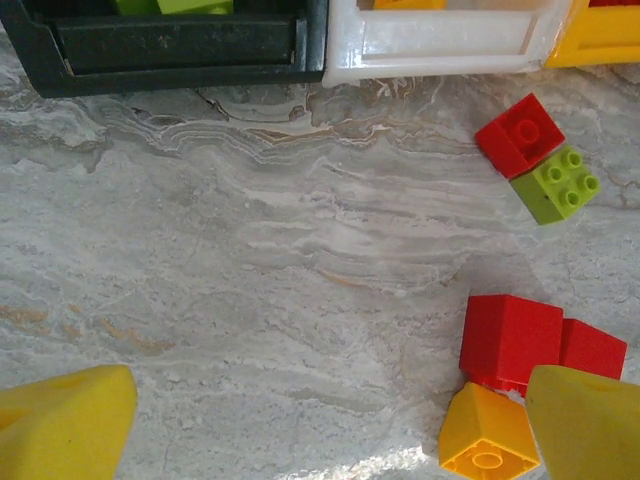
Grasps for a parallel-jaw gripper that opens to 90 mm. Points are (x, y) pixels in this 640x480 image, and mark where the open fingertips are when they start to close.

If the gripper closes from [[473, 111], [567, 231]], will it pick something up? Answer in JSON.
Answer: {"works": true}

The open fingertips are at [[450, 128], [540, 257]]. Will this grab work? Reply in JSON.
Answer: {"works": false, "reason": "slips"}

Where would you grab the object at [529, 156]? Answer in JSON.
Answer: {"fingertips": [[488, 103], [574, 223]]}

